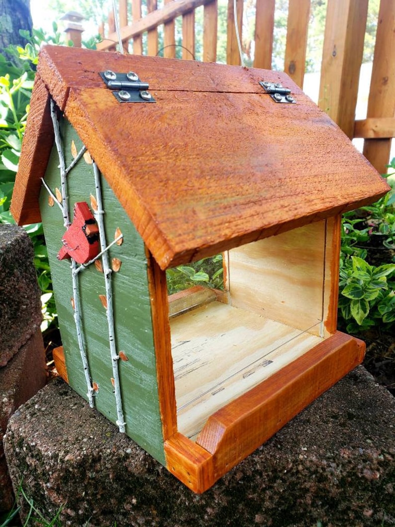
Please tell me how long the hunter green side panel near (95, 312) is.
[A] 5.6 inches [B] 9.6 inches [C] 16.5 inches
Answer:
B
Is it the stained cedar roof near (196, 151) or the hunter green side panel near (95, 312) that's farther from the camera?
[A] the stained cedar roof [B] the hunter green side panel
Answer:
B
